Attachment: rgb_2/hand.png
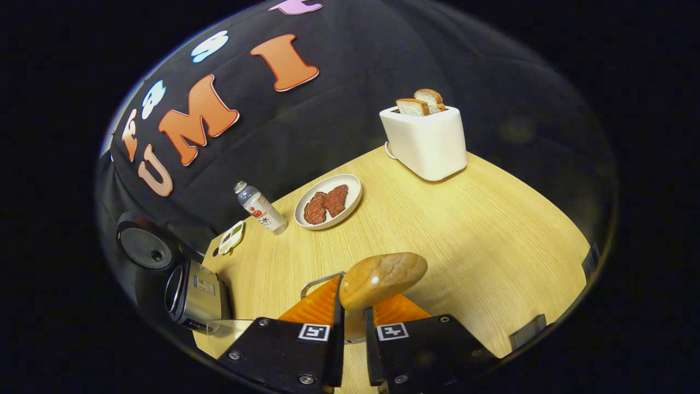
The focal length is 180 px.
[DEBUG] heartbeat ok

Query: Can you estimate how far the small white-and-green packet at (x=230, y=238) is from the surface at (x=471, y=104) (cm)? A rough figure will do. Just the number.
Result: 114
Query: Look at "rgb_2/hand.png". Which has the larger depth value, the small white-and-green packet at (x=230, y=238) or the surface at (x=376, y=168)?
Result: small white-and-green packet at (x=230, y=238)
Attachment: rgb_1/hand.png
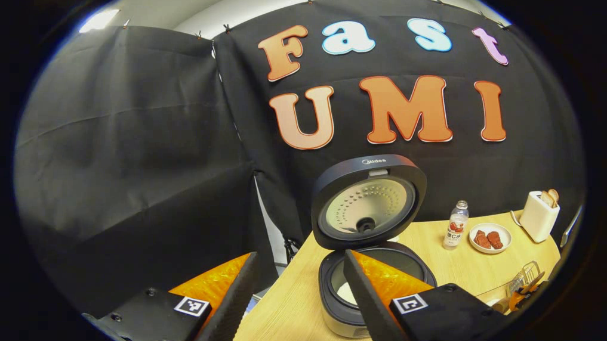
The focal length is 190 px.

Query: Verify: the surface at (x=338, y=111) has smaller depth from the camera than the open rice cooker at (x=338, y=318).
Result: No.
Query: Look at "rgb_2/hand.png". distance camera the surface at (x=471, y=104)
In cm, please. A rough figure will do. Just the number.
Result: 45
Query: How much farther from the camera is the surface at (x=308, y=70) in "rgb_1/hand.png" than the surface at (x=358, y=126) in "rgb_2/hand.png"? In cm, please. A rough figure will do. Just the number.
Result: 19
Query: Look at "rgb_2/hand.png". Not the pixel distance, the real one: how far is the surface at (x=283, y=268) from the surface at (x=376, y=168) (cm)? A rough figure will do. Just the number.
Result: 40
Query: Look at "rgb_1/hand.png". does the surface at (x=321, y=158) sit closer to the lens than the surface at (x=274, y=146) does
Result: Yes.
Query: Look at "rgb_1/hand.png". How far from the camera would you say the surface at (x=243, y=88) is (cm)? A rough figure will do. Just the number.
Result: 97
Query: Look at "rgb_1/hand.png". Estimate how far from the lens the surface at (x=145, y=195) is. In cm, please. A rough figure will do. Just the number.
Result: 49
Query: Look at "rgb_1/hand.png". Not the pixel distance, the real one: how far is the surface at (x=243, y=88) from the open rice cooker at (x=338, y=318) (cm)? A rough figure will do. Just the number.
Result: 118
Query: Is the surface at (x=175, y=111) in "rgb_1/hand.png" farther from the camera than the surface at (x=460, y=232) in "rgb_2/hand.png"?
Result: Yes.
